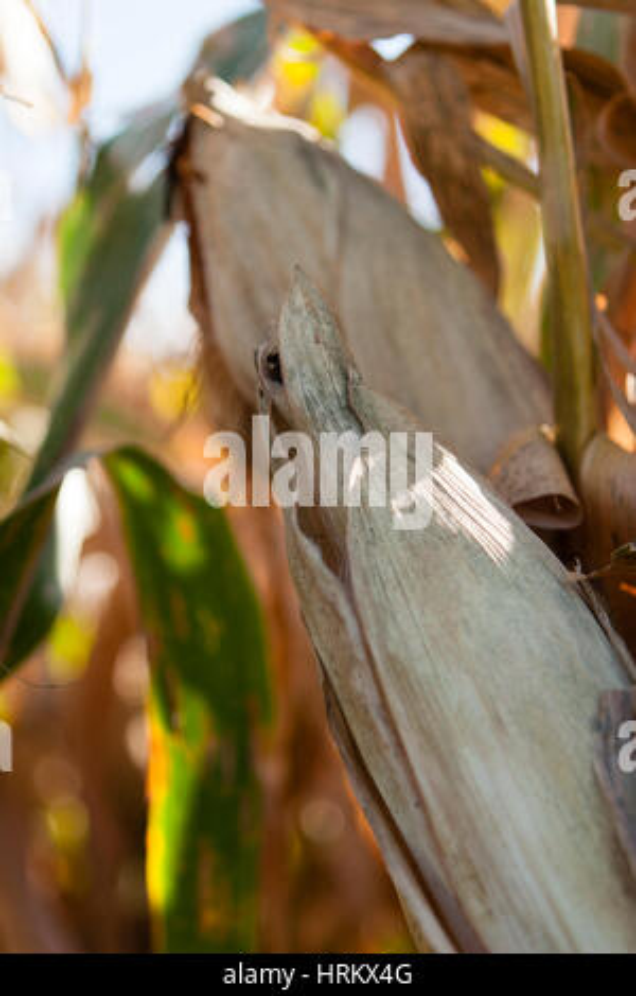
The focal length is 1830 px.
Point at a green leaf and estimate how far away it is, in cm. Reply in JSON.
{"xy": [198, 713], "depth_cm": 71.2}
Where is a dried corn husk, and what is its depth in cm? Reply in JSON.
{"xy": [369, 293], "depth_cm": 64.8}
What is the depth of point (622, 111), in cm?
62.7
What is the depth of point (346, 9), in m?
0.670
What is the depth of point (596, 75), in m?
0.634
